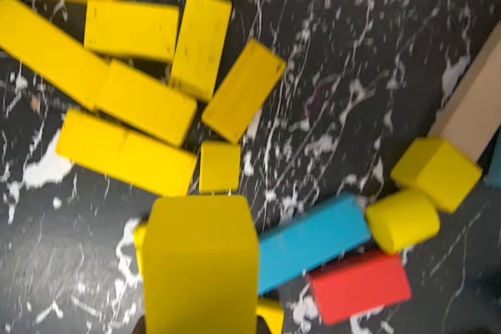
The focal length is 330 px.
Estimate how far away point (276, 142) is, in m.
0.231
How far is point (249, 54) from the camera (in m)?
0.216
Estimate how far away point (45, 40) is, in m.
0.215
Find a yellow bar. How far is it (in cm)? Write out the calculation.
Location: (15, 26)
Endpoints: (33, 70), (61, 30)
Apparent size = √((61 − 33)² + (70 − 30)²) = 49 px
Physical size ≈ 3.0 cm
Distance = focal length × physical size ÷ apparent size = 330 × 3.0 ÷ 49 = 20.2 cm
